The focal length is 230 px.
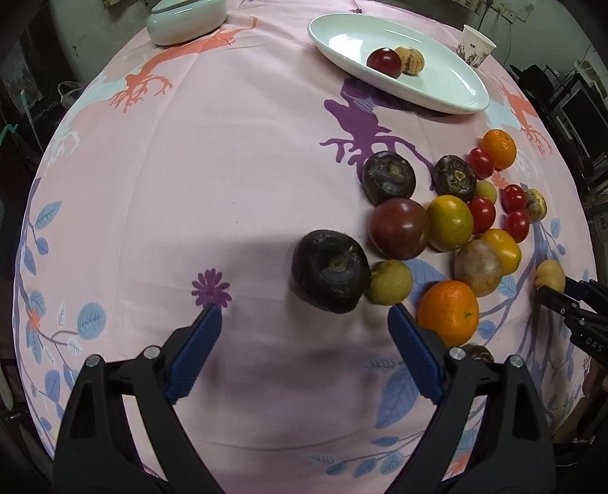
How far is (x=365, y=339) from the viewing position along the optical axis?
13.4 centimetres

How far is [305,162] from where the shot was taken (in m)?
0.168

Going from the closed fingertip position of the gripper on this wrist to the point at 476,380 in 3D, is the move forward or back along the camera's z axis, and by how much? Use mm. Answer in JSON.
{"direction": "back", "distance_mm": 79}

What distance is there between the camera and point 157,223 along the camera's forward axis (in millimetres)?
144

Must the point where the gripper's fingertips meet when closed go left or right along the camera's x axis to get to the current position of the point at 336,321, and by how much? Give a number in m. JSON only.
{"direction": "right", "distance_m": 0.020}

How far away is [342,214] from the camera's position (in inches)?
6.25

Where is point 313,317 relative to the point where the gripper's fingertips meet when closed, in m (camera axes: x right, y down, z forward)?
(0.006, 0.011, 0.006)

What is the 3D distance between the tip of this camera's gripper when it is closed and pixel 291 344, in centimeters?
2.8

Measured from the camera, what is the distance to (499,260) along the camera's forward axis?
0.118 meters

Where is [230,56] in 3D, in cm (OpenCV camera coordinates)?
(-8.9, -22.5, 20.7)

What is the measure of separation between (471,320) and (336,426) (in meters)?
0.108

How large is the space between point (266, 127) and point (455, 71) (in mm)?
326

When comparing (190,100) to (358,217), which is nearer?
(358,217)

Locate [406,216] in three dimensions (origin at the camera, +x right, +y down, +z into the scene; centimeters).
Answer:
(5.9, -1.5, 12.6)

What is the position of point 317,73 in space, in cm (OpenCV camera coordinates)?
(1.4, -18.1, 20.4)

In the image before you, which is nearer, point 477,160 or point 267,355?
point 267,355

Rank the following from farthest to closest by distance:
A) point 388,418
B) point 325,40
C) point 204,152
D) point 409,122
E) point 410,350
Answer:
point 325,40, point 409,122, point 204,152, point 388,418, point 410,350

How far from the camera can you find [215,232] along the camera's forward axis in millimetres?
147

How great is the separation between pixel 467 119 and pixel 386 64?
5.11 inches

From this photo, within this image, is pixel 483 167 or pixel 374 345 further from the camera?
pixel 483 167

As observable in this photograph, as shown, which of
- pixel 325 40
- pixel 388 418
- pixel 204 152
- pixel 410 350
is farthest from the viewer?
pixel 325 40

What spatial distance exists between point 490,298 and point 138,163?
0.323m

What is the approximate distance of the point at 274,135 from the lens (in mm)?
173

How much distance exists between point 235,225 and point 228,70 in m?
0.188

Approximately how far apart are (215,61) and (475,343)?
1.276 feet

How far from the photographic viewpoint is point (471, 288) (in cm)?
12.6

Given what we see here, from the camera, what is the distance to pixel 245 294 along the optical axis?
0.452ft
